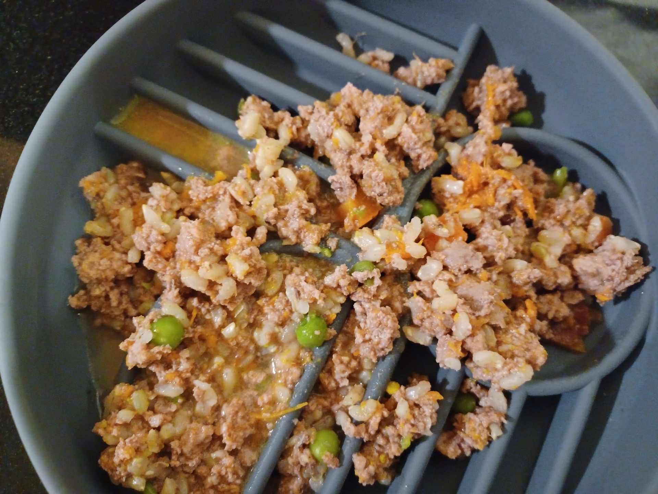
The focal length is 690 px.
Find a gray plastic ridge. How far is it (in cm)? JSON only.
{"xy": [220, 124], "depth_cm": 19.3}
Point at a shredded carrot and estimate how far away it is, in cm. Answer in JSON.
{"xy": [280, 412], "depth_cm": 17.7}
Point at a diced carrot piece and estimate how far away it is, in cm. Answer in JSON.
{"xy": [358, 211], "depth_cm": 19.2}
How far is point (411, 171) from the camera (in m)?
0.199
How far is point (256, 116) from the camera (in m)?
0.191
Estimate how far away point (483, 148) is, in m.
0.192
